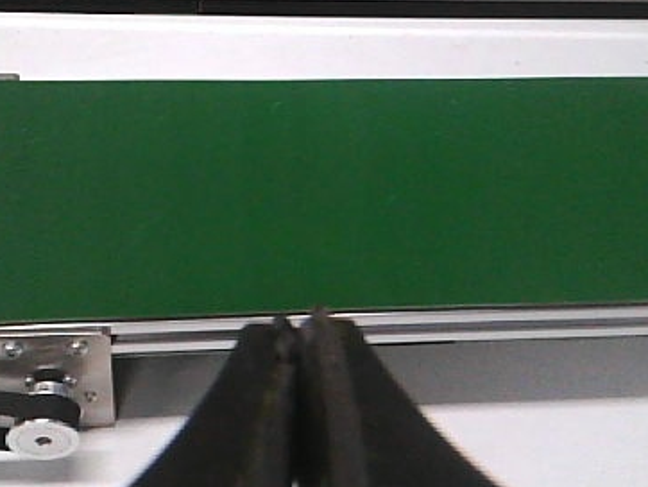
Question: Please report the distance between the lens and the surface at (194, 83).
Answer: 43.9 cm

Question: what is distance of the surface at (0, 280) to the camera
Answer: 34.7 cm

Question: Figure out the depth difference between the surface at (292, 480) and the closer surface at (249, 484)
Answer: 2.4 cm

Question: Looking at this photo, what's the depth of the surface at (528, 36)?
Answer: 61.4 cm

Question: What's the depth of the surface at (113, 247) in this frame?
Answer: 36.4 cm

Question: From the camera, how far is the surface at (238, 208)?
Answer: 38.6 cm

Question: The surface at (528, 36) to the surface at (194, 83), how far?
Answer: 28.0 cm

